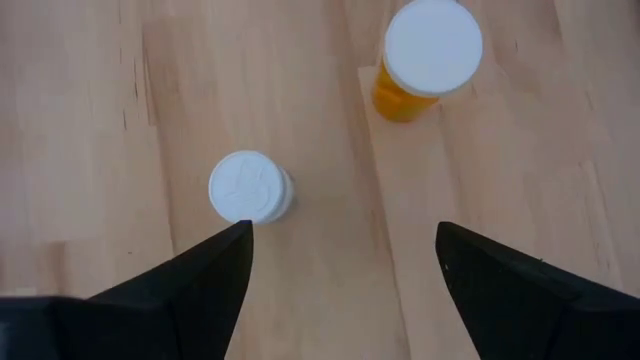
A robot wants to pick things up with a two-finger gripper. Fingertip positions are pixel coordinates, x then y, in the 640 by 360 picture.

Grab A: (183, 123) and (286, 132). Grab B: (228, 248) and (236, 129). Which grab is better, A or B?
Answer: B

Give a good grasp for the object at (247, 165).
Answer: [[242, 238], [272, 141]]

